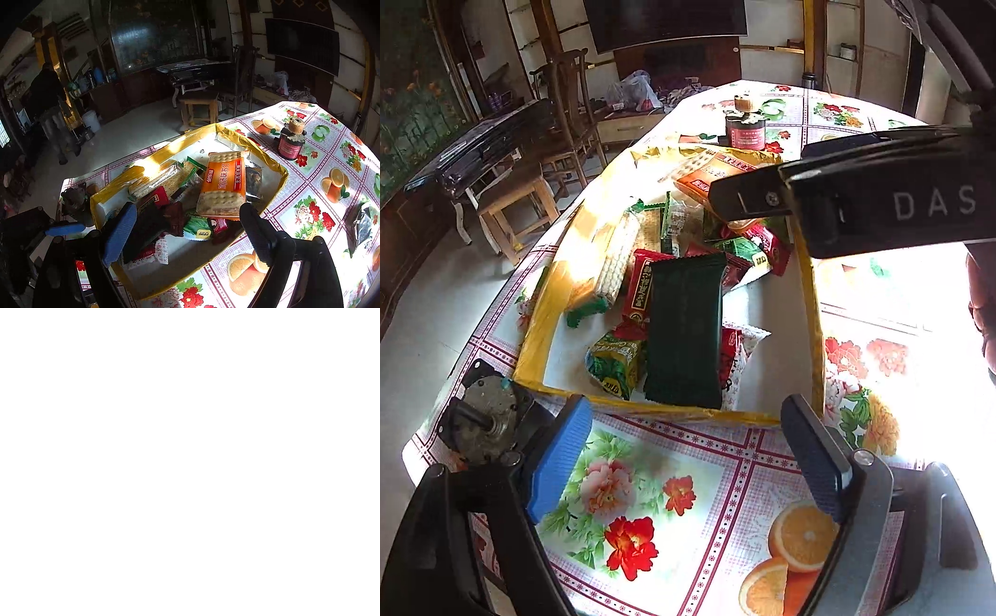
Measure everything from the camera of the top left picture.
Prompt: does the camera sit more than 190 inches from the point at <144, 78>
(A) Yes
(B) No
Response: (B) No

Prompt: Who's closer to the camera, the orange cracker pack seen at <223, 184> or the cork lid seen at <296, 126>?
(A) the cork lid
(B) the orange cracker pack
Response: (B) the orange cracker pack

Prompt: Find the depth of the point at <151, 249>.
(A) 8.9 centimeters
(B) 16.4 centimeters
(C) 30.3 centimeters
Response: (B) 16.4 centimeters

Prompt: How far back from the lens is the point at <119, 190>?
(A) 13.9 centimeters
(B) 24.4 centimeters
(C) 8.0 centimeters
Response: (B) 24.4 centimeters

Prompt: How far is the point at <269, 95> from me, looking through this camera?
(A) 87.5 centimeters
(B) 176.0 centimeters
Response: (B) 176.0 centimeters

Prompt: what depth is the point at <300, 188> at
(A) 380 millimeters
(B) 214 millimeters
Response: (B) 214 millimeters

